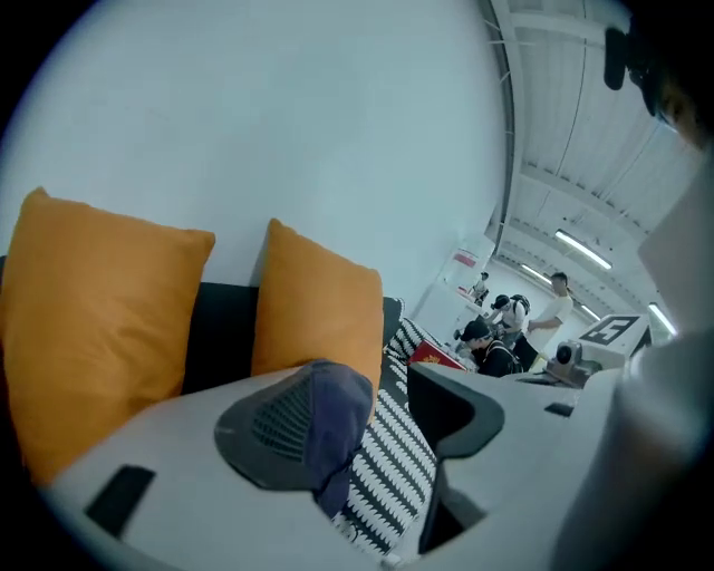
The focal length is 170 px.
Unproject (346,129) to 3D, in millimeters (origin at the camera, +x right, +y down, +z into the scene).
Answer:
(-32, -412, 353)

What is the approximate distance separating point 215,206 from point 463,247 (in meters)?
1.498

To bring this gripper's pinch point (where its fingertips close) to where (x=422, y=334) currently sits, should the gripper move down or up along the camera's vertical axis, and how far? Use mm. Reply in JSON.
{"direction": "down", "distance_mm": 240}

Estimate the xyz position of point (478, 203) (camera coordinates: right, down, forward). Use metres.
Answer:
(1.124, -0.768, 1.300)

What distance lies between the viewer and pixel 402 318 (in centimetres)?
100.0

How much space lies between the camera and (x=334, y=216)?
0.470 m

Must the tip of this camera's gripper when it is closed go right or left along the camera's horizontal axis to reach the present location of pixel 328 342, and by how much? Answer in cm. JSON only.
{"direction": "left", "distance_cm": 7.2}

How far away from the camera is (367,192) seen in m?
0.504

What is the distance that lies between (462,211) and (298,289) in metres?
1.329

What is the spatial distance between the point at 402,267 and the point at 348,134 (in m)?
0.647

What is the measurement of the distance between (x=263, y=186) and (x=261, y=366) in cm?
37.4

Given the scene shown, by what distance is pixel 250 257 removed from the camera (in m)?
0.362

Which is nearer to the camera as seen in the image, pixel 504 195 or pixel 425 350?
pixel 425 350

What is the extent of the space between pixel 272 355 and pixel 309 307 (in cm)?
11.9

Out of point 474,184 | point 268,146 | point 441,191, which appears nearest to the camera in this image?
point 268,146

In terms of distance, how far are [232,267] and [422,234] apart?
852 mm

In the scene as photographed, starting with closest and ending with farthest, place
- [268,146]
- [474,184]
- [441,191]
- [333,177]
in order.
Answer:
1. [268,146]
2. [333,177]
3. [441,191]
4. [474,184]

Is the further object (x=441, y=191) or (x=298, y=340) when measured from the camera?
(x=441, y=191)

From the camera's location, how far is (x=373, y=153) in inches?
17.40

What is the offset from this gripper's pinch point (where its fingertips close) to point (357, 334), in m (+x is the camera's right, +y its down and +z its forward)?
(-0.010, 0.070, 0.303)

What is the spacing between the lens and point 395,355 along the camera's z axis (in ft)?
3.099

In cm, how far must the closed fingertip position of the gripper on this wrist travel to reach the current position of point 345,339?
28.5

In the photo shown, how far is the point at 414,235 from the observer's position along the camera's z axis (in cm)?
80.6

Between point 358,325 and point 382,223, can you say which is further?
point 382,223

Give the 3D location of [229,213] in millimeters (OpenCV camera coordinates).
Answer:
(-270, -150, 287)

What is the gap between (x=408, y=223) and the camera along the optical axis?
0.731 metres

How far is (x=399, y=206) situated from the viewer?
63.3 cm
